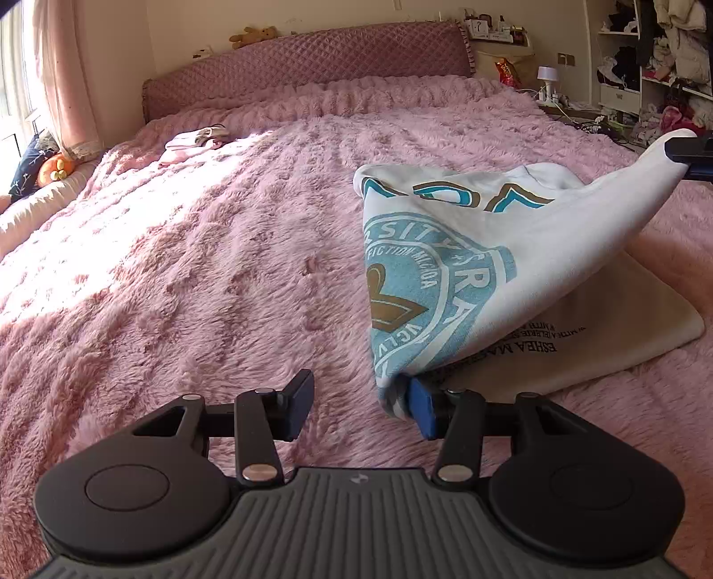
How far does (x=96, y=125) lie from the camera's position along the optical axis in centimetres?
104.9

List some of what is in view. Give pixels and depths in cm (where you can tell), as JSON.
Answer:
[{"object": "orange toy", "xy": [54, 169]}, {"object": "headboard", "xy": [312, 63], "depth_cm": 154.4}, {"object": "white shirt", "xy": [446, 267], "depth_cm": 20.0}, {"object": "cluttered shelf", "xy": [660, 58]}, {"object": "cream garment", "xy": [624, 325], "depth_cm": 18.2}, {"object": "pink fluffy bedspread", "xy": [201, 267], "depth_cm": 32.2}]

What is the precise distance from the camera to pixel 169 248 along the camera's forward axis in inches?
15.04

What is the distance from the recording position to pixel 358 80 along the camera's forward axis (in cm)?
152.6

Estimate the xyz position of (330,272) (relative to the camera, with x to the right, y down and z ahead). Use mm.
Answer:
(-23, -19, 281)

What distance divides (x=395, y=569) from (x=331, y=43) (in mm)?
2090

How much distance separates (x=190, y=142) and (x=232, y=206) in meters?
0.904

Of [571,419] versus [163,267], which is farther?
[163,267]

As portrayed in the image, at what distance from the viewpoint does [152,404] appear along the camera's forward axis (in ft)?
0.608

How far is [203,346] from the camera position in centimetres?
22.2

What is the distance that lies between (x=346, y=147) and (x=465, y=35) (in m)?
1.554

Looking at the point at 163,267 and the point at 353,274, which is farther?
the point at 163,267

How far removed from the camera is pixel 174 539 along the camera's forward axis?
3.8 centimetres

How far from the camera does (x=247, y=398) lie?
9.1cm

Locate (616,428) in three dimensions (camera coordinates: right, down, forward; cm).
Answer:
(14.8, 7.6, 13.4)

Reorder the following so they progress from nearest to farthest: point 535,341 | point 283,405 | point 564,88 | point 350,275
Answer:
point 283,405, point 535,341, point 350,275, point 564,88

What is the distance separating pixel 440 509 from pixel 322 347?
0.547ft

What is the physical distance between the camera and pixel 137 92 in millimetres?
1397
